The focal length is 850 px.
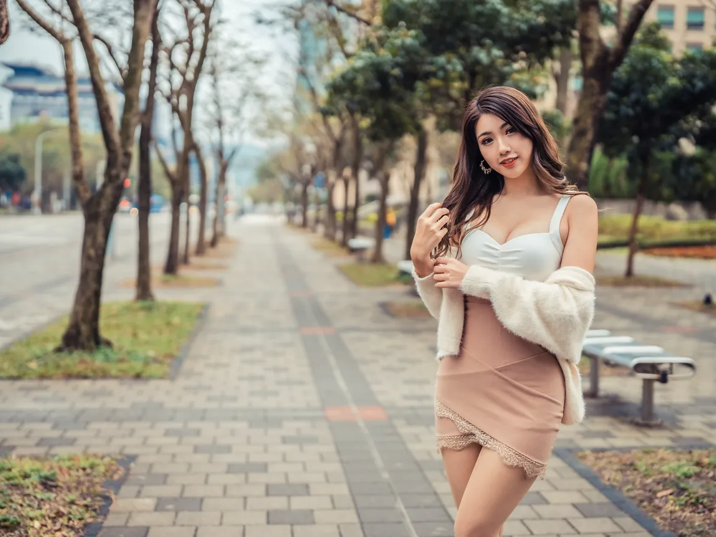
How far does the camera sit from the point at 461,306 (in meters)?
2.67

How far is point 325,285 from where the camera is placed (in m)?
17.8

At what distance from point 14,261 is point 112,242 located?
2.69 meters

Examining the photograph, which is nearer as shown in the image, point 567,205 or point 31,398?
point 567,205

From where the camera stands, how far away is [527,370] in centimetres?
258

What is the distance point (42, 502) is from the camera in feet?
14.0

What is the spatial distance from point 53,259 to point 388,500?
2123cm

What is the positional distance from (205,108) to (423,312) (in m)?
19.8

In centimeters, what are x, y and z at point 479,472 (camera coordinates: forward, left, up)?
(258, -37, -62)

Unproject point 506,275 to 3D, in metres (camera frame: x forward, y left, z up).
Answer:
(2.50, -0.44, -0.02)

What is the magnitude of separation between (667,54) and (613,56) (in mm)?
10061

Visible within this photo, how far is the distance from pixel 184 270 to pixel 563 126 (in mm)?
9832

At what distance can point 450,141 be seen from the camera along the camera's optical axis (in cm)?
3786

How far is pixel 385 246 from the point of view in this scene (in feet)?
113

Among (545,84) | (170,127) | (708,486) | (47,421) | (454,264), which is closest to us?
(454,264)

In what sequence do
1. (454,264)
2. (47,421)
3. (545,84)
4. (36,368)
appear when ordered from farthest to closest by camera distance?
(545,84) > (36,368) > (47,421) > (454,264)

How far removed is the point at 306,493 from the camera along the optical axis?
481 cm

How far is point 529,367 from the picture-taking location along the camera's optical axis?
2.58 m

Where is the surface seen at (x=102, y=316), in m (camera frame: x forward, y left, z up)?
(11.74, 3.56, -0.66)

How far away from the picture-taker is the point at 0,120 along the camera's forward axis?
57.5 m

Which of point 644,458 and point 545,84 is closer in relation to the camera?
point 644,458

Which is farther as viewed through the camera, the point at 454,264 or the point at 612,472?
the point at 612,472

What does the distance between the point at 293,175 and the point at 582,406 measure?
5371cm
